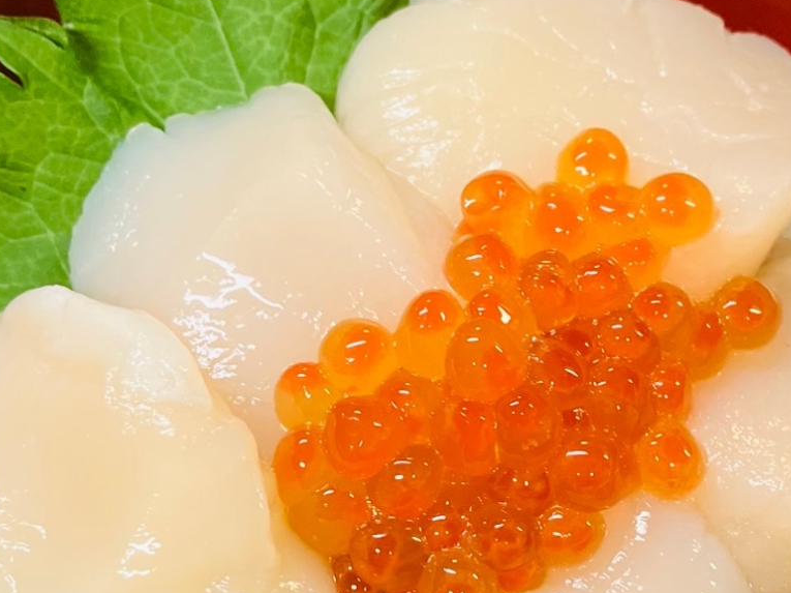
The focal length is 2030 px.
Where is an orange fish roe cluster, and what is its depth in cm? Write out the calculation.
Location: (509, 396)
Opposite edges: (335, 583), (707, 189)
Size in pixels = √((707 − 335)² + (583 − 189)²) = 542 px
Actual size ≈ 4.4 cm
Depth = focal length × actual size ÷ size in pixels = 2030 × 4.4 ÷ 542 = 16.5 cm
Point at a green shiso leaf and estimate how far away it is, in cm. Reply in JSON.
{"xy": [141, 20], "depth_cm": 18.9}
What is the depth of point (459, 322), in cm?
17.0
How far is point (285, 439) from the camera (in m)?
0.167
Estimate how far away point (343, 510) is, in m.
0.165
